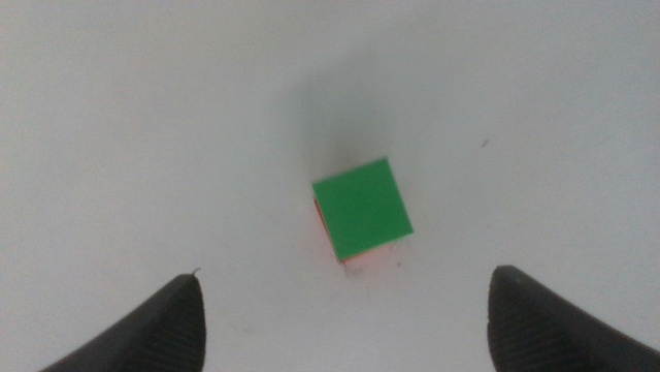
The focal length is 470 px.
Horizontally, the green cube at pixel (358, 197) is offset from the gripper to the right.
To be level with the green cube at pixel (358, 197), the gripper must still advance sixteen centimetres.
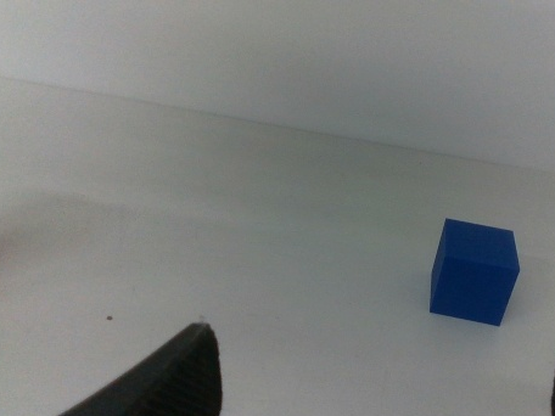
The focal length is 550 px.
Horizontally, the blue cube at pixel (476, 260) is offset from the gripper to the right.
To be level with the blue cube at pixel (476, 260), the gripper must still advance twenty-three centimetres.
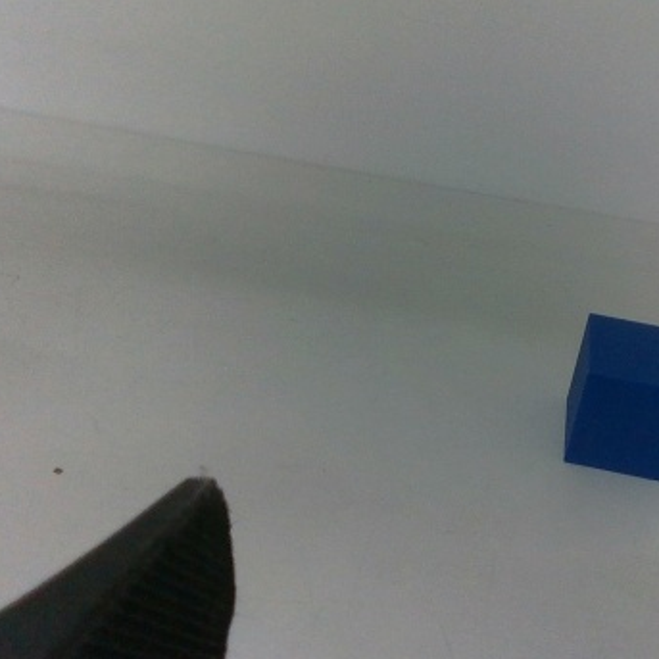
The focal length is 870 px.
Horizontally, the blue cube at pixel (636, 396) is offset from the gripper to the right.
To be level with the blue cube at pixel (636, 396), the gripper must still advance twenty-three centimetres.
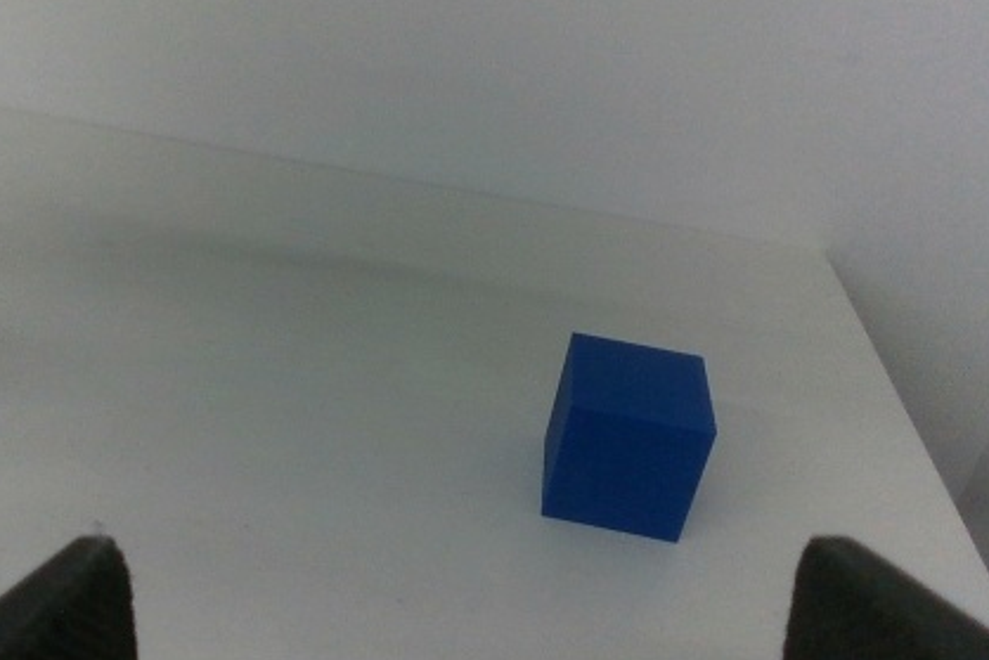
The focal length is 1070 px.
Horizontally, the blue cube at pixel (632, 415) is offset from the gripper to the right.
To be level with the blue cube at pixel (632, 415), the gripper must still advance twenty-three centimetres.
